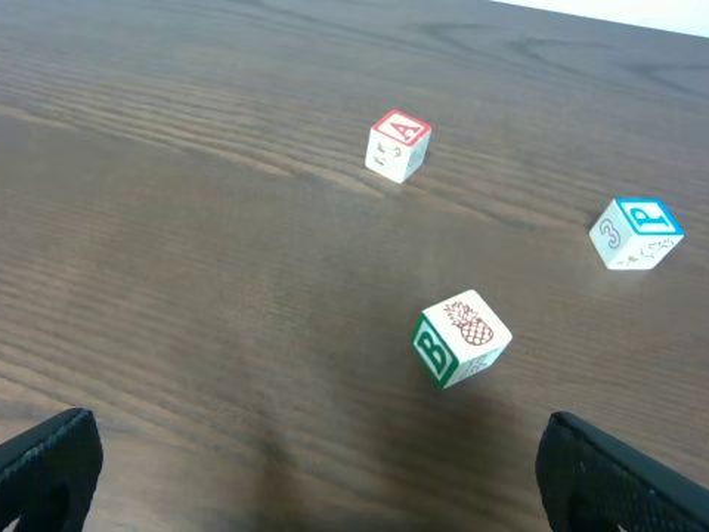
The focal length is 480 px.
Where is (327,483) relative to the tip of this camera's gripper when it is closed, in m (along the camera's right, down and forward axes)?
(-0.003, 0.056, 0.103)

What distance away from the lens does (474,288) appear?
273 millimetres

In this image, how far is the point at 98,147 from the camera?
30.8 centimetres

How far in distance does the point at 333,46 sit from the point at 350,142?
0.14 metres

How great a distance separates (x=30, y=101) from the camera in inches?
12.99

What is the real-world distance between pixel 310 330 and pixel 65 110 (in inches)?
9.90

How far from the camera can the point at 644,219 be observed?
0.923ft

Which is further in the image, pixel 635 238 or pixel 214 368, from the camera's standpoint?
pixel 635 238

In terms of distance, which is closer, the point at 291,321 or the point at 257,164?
the point at 291,321

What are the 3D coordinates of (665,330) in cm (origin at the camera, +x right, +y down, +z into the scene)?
(16.7, 3.5, 27.2)

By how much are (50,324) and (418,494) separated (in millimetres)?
189

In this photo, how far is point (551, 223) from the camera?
1.032 feet

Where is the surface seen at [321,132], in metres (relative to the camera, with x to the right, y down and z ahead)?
(-0.025, -0.097, 0.346)

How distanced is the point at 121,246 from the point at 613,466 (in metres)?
0.25

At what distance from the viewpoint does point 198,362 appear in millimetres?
223

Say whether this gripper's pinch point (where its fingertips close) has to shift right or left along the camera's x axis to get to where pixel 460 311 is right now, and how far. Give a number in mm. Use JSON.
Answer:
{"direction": "right", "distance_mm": 56}

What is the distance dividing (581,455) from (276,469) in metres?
0.14

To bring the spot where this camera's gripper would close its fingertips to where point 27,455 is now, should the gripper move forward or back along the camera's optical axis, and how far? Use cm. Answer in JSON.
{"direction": "back", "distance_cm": 2.6}

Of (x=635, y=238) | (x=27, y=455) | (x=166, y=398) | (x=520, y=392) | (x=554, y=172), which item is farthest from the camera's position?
(x=554, y=172)

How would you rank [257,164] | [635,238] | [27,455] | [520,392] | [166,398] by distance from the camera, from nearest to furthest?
1. [27,455]
2. [166,398]
3. [520,392]
4. [635,238]
5. [257,164]

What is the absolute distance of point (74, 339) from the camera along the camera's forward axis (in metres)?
0.22

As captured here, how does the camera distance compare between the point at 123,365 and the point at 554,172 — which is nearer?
the point at 123,365

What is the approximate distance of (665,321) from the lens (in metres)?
0.28

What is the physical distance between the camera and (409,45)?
1.460 ft

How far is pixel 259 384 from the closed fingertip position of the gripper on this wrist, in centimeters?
13.2

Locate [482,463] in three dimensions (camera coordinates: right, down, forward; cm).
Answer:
(5.5, 8.6, 21.2)

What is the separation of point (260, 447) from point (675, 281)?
0.841ft
